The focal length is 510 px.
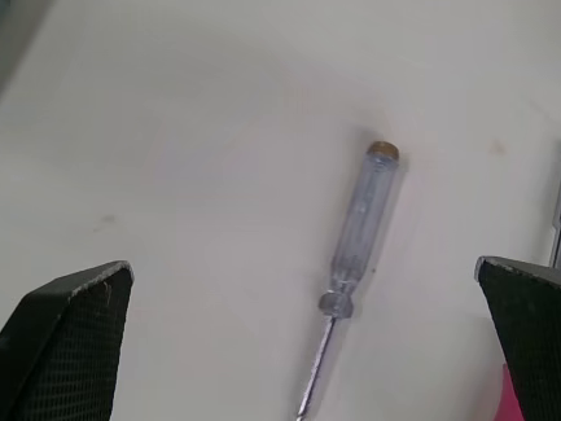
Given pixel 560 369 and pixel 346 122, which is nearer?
pixel 560 369

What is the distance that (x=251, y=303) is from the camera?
19.6 cm

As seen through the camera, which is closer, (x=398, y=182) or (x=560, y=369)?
(x=560, y=369)

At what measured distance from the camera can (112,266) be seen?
9.7cm

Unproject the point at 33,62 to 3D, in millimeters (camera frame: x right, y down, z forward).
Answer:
(-107, -64, 216)

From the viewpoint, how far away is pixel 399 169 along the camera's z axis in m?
0.212

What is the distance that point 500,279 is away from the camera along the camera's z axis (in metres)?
0.097

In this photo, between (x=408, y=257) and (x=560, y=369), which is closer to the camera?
(x=560, y=369)

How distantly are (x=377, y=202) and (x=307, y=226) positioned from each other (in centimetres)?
3.0

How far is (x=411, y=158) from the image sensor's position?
21.4 cm

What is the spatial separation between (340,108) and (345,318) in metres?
0.088

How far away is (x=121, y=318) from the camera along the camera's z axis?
3.79 inches

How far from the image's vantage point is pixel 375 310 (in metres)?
0.198

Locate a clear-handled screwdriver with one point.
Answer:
(350,249)

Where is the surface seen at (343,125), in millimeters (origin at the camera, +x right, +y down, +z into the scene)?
(27, -36, 216)

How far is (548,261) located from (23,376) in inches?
7.87

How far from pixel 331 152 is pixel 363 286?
5.7cm

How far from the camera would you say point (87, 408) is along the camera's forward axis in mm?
74
